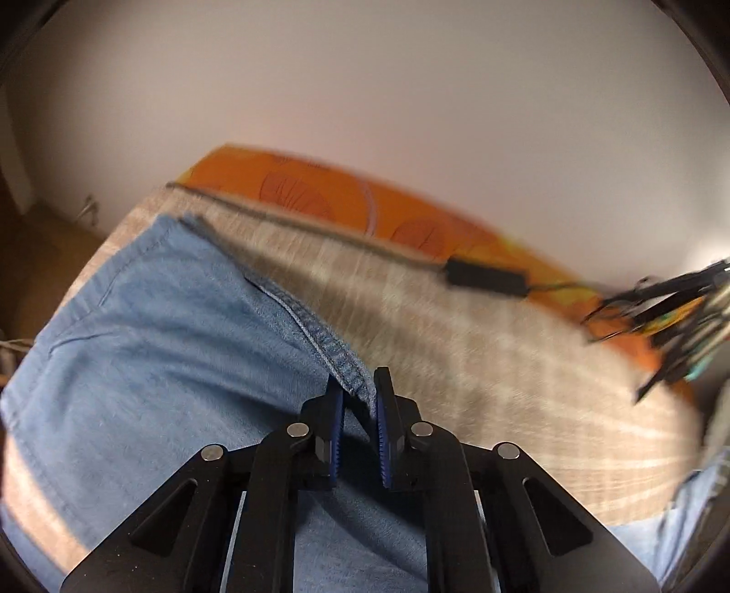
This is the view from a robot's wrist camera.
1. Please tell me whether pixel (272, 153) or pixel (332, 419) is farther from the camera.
Pixel (272, 153).
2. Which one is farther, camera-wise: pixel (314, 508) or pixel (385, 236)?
Pixel (385, 236).
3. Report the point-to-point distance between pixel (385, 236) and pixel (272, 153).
0.132 m.
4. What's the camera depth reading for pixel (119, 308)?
0.118 m.
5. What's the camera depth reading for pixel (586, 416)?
0.134 m.
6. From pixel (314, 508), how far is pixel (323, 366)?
0.062 m.
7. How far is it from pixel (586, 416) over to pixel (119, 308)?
0.304 m.
